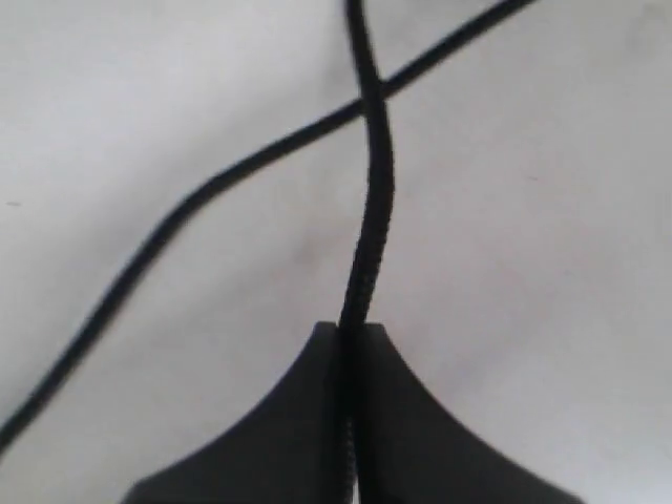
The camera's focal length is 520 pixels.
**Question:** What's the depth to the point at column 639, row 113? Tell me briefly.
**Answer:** Maybe 8.3 in.

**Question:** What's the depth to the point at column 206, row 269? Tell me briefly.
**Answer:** Maybe 7.5 in.

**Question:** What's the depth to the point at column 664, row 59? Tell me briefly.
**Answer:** Maybe 8.1 in.

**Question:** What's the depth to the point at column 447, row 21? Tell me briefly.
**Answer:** Maybe 7.4 in.

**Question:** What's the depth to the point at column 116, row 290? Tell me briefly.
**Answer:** Maybe 7.3 in.

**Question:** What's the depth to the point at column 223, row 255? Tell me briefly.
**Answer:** Maybe 7.5 in.

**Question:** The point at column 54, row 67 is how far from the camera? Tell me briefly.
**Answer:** Looks like 6.6 in.

